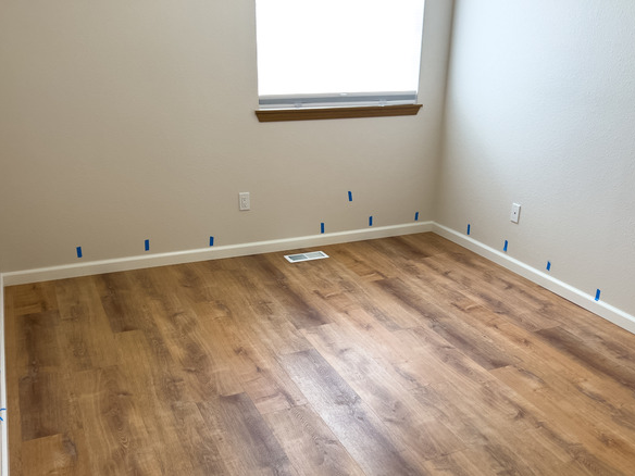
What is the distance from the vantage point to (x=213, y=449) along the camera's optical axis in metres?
2.01

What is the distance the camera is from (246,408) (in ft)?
7.31

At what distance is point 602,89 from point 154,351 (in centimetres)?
239

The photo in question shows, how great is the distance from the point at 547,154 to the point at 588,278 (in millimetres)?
693

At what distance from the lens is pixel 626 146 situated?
8.90 feet

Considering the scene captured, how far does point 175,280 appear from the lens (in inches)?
131

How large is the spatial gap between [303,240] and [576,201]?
1.65 metres

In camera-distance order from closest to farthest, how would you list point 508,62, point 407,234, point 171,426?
point 171,426
point 508,62
point 407,234

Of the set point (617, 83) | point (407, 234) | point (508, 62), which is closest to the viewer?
point (617, 83)

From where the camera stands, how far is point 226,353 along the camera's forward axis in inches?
102

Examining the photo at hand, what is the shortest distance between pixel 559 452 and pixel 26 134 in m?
2.79

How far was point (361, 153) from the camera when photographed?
12.5 ft

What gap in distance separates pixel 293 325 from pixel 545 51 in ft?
6.36

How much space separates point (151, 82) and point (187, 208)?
72cm

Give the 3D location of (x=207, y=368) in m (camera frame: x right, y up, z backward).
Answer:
(-0.45, -0.54, -2.48)

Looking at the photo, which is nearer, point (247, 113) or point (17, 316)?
point (17, 316)

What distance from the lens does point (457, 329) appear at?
284cm

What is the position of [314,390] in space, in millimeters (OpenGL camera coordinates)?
(-10, -599, -2342)

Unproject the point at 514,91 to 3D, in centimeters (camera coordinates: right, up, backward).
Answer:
(111, 83, -332)

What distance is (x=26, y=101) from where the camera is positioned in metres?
2.99

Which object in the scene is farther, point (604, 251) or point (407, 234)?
point (407, 234)

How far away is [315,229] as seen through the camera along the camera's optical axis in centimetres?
388

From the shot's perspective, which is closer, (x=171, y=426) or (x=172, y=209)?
(x=171, y=426)
